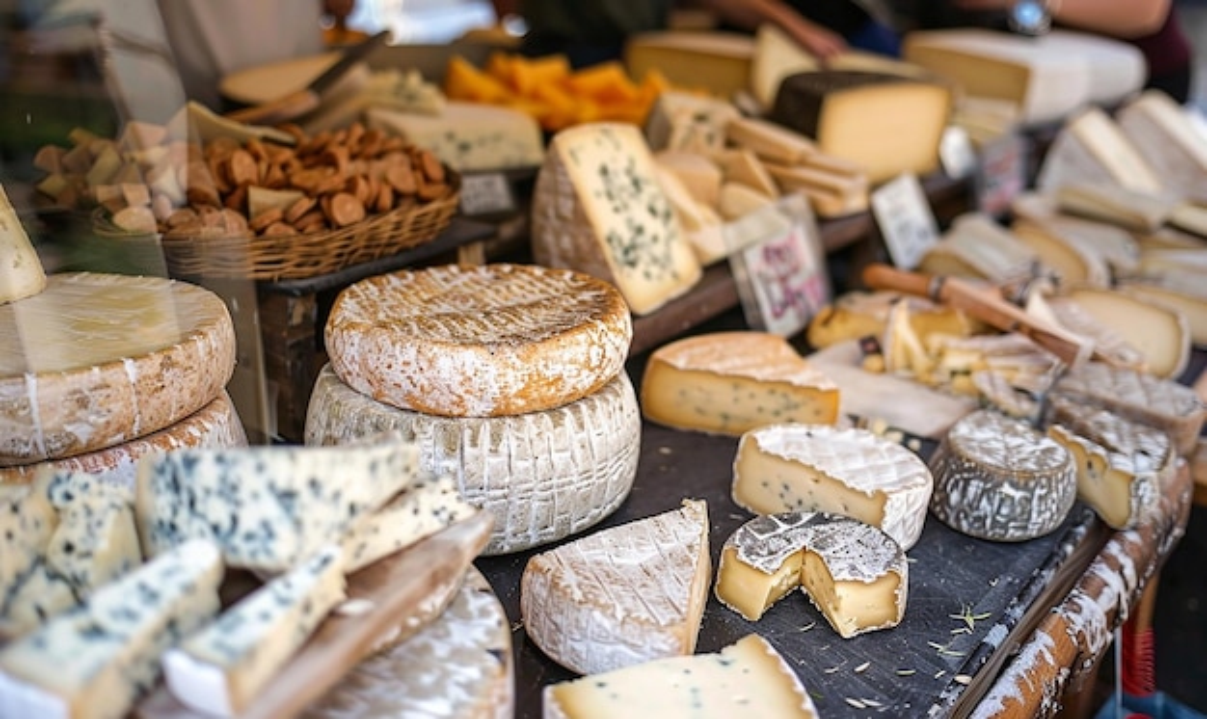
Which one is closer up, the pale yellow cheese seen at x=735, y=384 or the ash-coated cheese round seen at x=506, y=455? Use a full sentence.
Between the pale yellow cheese seen at x=735, y=384 and the ash-coated cheese round seen at x=506, y=455, the one that comes first in depth is the ash-coated cheese round.
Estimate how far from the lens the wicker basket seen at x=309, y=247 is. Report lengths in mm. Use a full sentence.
Relative to the camera, the wicker basket seen at x=309, y=247 sits at a depth of 1199 millimeters.
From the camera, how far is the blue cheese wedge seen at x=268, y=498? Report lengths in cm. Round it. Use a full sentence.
The blue cheese wedge seen at x=268, y=498 is at a depth of 84 centimeters.
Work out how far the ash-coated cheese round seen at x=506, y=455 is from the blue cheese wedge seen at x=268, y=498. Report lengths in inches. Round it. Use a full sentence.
From the ash-coated cheese round seen at x=506, y=455 to the blue cheese wedge seen at x=268, y=498 it is 10 inches.
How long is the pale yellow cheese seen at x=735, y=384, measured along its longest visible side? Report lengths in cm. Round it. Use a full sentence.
Measured along its longest side, the pale yellow cheese seen at x=735, y=384 is about 16 centimeters.
